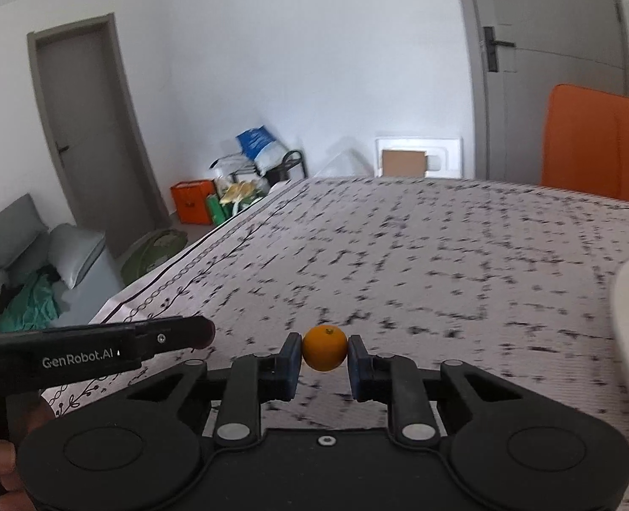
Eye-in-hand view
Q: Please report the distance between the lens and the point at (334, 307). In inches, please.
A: 9.2 inches
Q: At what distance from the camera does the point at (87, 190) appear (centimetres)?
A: 192.2 centimetres
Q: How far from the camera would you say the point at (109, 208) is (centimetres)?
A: 211.9 centimetres
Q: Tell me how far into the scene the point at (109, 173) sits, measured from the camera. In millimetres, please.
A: 2070 millimetres
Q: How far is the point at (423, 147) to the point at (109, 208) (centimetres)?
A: 229.0 centimetres
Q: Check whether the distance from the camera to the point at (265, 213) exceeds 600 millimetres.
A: No
